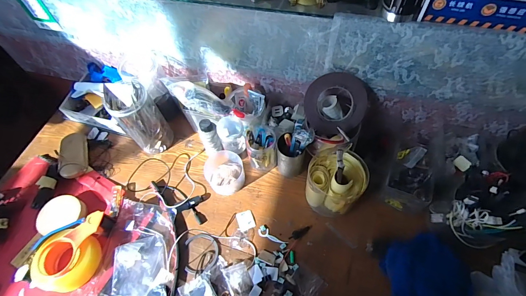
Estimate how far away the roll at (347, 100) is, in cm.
64.5
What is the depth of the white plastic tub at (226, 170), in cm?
71.4
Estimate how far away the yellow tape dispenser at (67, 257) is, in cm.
61.6
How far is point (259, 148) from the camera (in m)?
0.664
